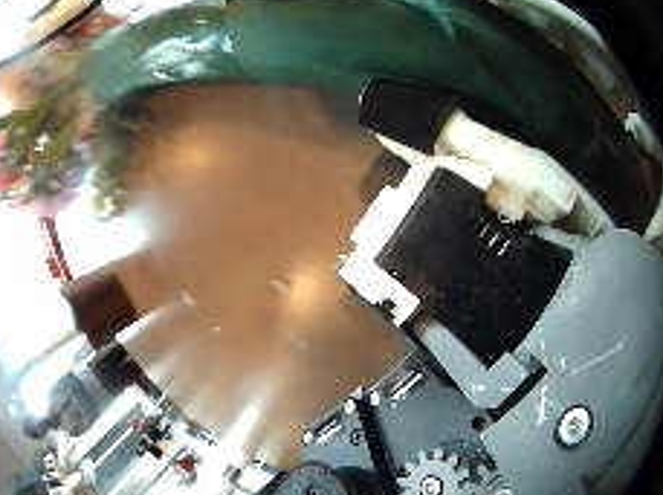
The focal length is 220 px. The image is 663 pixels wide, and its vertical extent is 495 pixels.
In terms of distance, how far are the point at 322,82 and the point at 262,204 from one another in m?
0.068

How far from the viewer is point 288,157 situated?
0.340 ft

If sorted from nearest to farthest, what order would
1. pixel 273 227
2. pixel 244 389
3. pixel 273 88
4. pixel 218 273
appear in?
pixel 273 88, pixel 273 227, pixel 218 273, pixel 244 389

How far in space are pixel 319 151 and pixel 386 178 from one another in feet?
0.104

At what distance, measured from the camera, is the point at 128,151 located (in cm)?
13.0

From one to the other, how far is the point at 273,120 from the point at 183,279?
0.498ft

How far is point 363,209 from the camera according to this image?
10.3 centimetres

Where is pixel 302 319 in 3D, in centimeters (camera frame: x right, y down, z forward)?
(-1.8, 4.7, 13.8)

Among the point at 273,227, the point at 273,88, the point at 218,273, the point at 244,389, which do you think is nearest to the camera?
the point at 273,88

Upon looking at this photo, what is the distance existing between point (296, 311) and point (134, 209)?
18.0cm

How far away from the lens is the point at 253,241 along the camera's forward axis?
0.127 meters

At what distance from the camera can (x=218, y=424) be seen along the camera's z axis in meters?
0.312

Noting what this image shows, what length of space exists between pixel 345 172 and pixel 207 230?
0.100 m

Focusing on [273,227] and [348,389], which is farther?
[348,389]

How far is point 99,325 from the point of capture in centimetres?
18.5

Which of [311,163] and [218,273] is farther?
[218,273]

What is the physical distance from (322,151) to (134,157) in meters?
0.162

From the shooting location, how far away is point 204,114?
4.11 inches

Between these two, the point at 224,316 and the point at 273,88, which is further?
the point at 224,316

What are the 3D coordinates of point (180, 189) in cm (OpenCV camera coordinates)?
(-10.2, -4.4, 12.9)

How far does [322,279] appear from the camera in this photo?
0.122 m

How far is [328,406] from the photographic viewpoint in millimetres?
166

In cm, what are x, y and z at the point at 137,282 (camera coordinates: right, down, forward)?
(-23.6, 3.6, 20.0)
